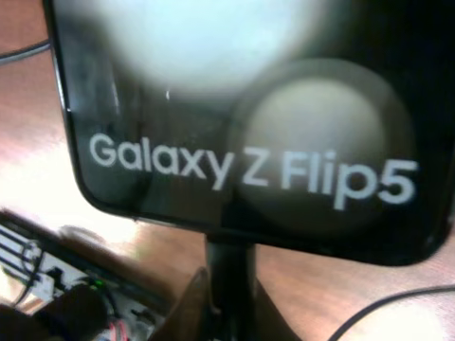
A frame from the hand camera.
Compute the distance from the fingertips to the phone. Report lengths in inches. Close to 2.3 in.
